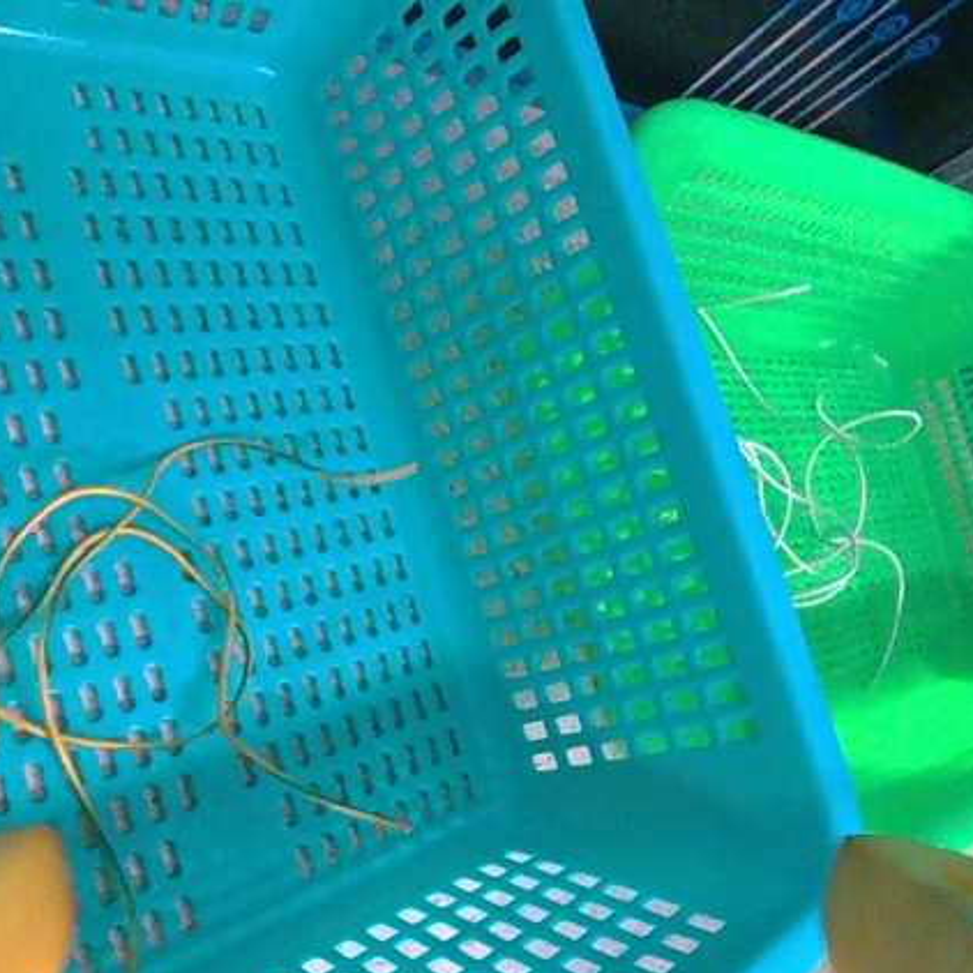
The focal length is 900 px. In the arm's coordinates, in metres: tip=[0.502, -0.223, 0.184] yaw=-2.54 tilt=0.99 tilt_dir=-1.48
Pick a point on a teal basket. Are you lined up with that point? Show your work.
Teal basket: at (28, 243)
Going straight down, the gripper lands at: (46, 873)
Offset right in the image ~ -0.031 m
Offset up in the image ~ 0.169 m
Image right, in the arm's axes = (cos(yaw), sin(yaw)) = (cos(-2.54), sin(-2.54)) = (-0.824, -0.566)
Image up, in the arm's axes = (-sin(yaw), cos(yaw)) = (0.566, -0.824)
Move = offset right * image right + offset up * image up = -0.031 * (-0.824, -0.566) + 0.169 * (0.566, -0.824) = (0.121, -0.122) m
New position = tip + move = (0.502, -0.223) + (0.121, -0.122) = (0.623, -0.345) m
Length of the move = sqrt(0.121**2 + (-0.122)**2) = 0.172 m
Lined up (within 0.02 m)? 0.172 >= 0.02, so no
